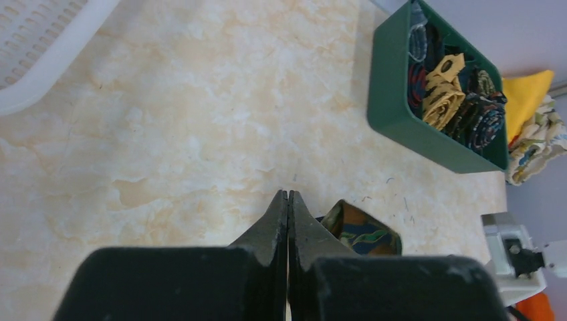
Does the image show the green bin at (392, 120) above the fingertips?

Yes

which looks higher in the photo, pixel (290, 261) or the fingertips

The fingertips

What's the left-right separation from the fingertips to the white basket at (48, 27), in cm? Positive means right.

-22.1

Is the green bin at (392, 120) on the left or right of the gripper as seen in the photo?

right

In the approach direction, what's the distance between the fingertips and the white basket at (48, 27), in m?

0.182

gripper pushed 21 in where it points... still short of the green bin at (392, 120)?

No

